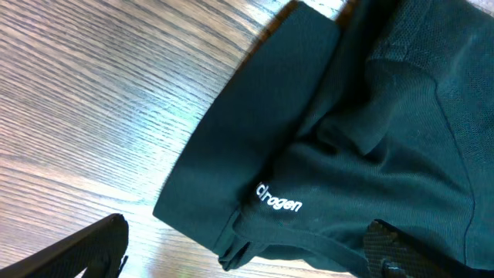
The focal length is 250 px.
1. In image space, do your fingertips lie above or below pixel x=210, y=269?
Above.
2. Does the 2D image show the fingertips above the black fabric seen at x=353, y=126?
No.
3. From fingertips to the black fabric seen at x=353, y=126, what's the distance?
89 millimetres.
